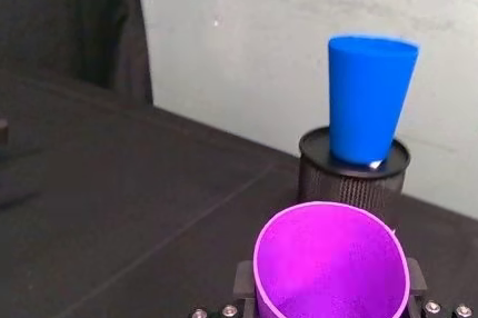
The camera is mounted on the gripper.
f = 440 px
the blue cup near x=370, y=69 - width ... 4.9 centimeters
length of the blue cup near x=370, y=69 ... 9.6 centimeters
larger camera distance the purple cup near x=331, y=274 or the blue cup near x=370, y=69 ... the blue cup
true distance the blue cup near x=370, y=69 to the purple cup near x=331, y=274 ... 14.7 centimeters
